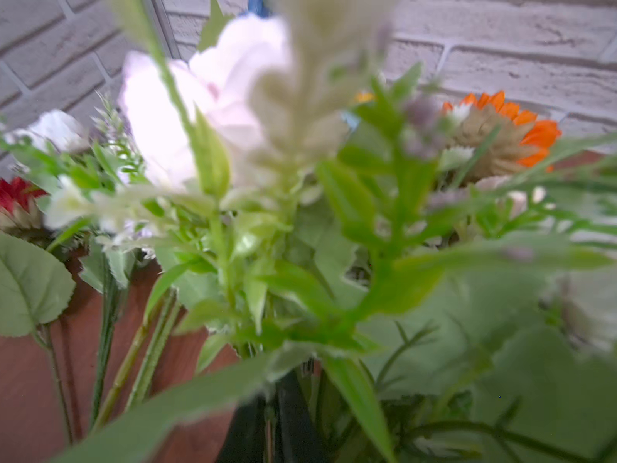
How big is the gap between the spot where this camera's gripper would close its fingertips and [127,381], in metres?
0.16

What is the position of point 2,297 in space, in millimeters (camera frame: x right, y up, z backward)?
(-268, -54, -190)

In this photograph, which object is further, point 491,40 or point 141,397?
point 491,40

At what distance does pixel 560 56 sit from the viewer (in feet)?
1.01

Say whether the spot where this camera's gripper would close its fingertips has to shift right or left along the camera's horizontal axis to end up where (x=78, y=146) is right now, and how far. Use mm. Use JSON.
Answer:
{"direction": "left", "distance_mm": 183}

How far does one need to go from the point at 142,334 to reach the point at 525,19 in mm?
454

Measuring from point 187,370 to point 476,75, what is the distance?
0.43 m

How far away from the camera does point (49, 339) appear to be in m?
0.20

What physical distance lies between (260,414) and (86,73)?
1.792ft

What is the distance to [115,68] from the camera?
0.41 m

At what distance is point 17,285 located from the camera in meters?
0.20

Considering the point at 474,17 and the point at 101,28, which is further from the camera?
the point at 101,28

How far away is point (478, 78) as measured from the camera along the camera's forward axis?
344 millimetres

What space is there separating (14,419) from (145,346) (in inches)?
4.49

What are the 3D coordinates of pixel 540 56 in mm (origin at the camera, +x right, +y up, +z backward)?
(240, 173, -312)

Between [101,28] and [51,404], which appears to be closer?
[51,404]

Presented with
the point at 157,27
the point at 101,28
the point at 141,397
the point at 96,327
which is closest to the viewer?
the point at 141,397

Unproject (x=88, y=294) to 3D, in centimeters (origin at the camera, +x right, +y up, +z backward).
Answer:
(-21.6, -5.8, -22.6)

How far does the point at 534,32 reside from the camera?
300mm

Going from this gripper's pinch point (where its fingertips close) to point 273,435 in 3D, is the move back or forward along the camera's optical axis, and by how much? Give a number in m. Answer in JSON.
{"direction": "back", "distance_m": 0.020}

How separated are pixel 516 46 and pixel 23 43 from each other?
1.977 ft

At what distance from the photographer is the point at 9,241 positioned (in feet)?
0.64

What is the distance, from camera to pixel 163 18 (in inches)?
17.14

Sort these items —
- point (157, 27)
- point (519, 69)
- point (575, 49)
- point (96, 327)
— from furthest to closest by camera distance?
1. point (157, 27)
2. point (519, 69)
3. point (575, 49)
4. point (96, 327)

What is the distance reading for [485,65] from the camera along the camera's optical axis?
1.091 ft

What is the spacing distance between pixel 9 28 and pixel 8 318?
13.74 inches

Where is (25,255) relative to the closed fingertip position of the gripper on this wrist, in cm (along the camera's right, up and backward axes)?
(-24.3, 2.7, -10.7)
